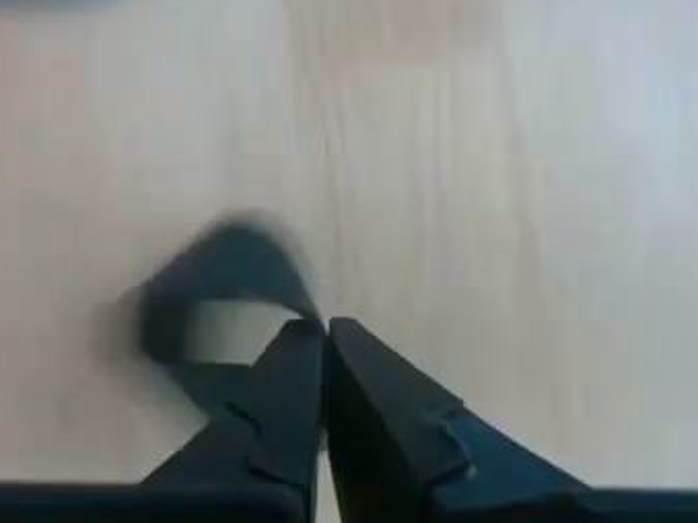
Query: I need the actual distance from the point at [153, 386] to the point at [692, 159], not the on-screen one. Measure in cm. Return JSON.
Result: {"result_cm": 12.7}
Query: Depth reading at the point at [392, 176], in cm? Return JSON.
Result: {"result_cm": 14.5}
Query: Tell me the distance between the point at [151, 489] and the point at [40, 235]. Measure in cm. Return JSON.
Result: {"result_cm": 11.2}
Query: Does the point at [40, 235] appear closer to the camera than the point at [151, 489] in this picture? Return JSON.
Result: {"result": false}
